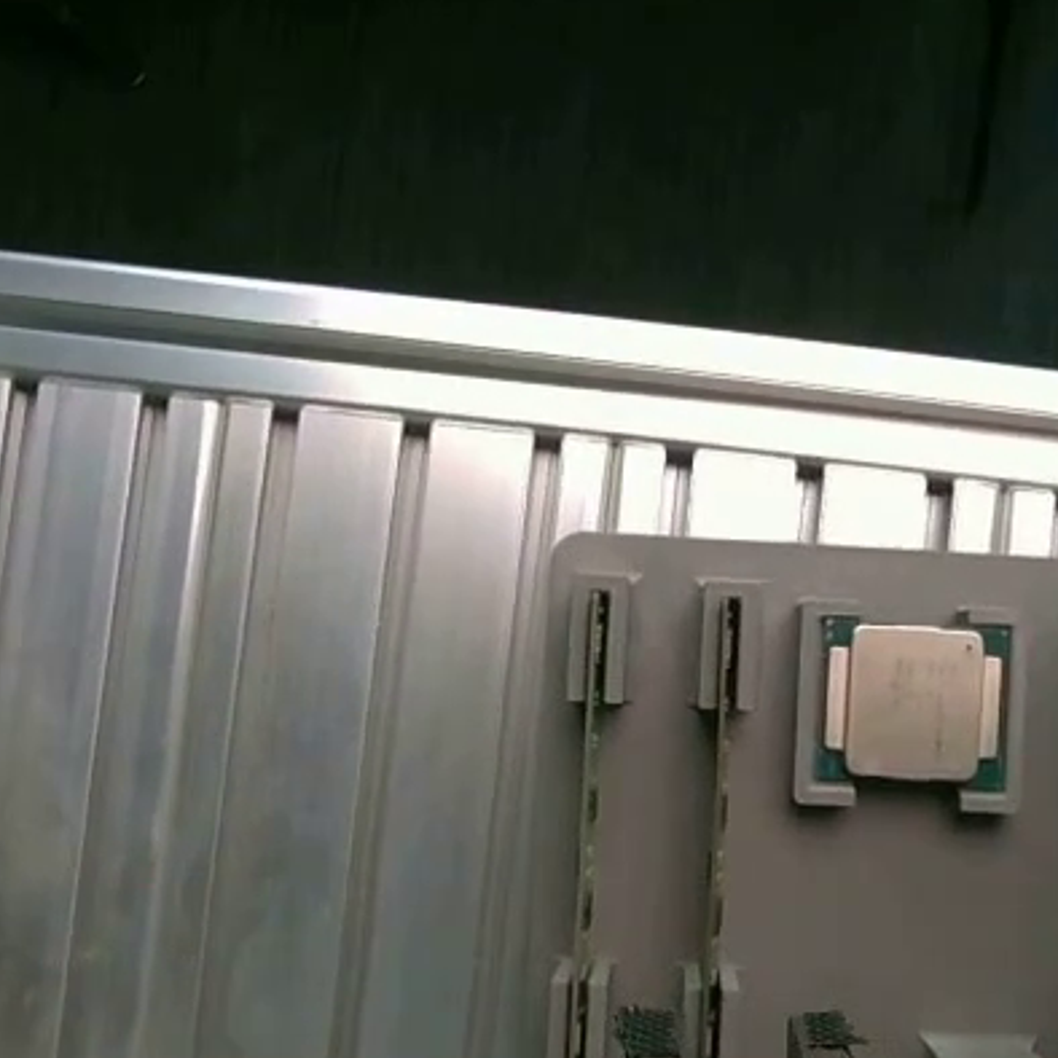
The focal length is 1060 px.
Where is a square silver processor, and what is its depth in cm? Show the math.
Location: (917, 678)
Endpoints: (910, 780), (918, 627)
Apparent size = sqrt((918 - 910)^2 + (780 - 627)^2) = 153 px
Real size ≈ 4.3 cm
Depth = focal length * real size / apparent size = 1060 * 4.3 / 153 = 29.8 cm
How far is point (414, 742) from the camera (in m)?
0.314
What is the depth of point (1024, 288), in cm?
119.6
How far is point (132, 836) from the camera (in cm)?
31.1
